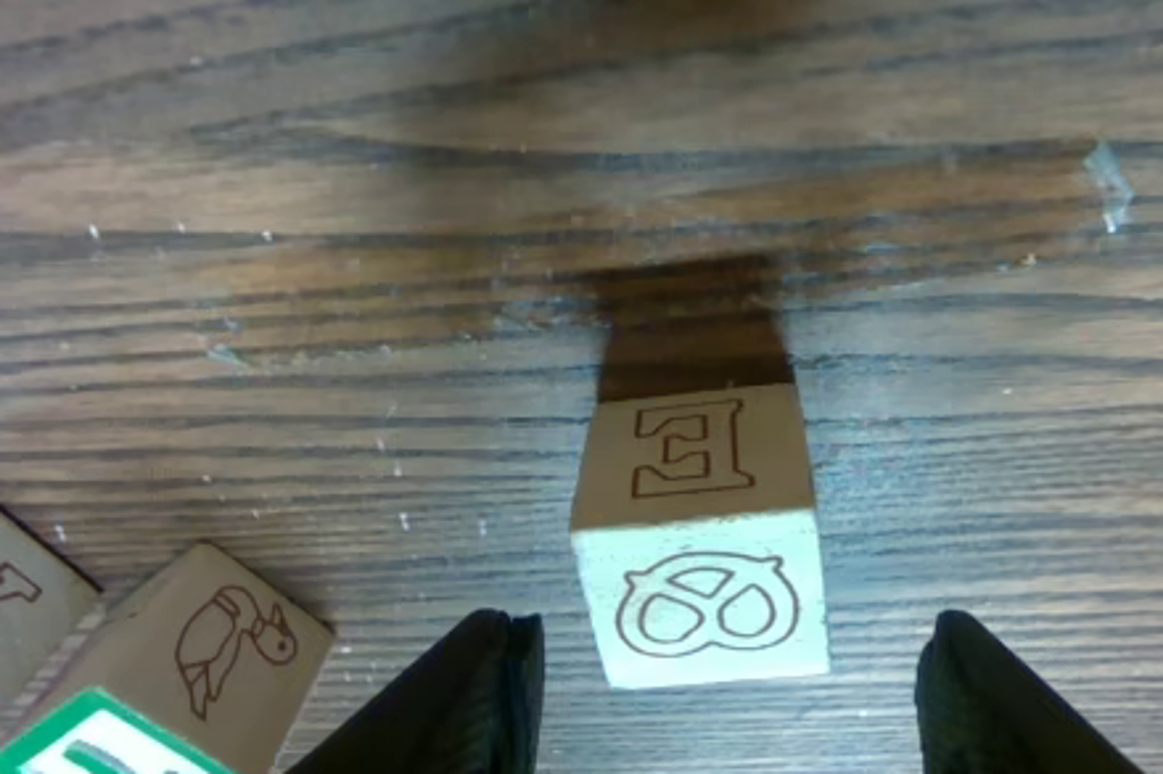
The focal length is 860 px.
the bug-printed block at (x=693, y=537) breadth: 3 centimeters
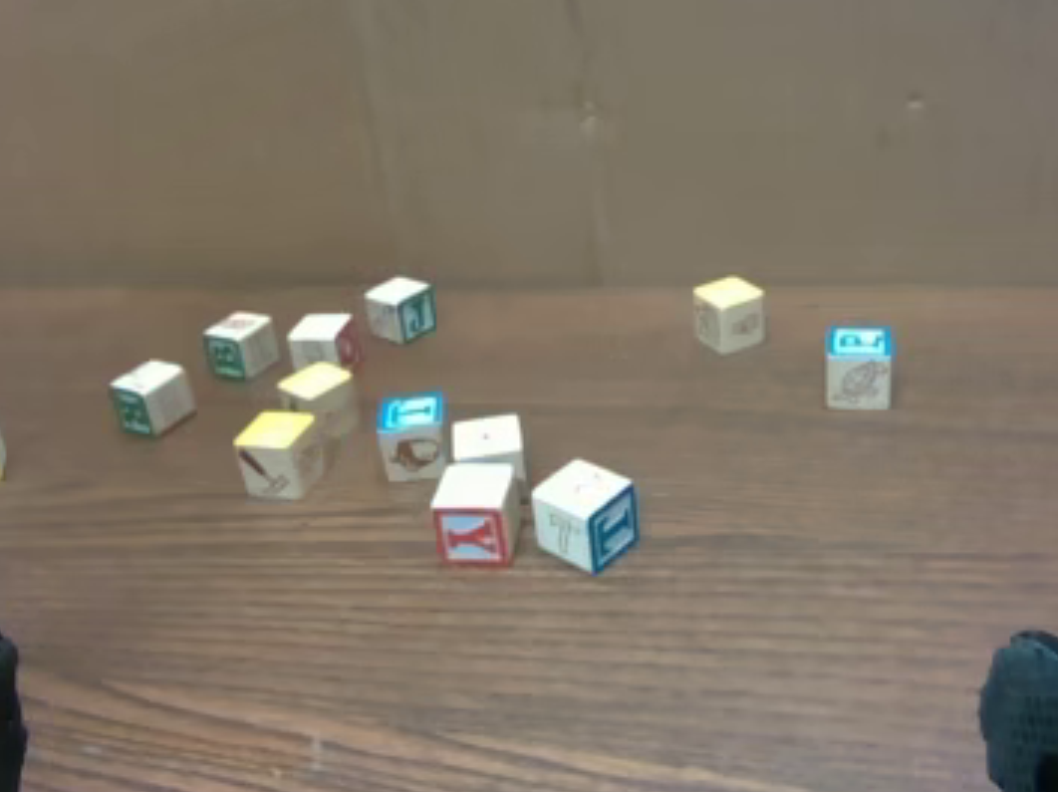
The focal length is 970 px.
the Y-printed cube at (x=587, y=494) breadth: 5 centimeters
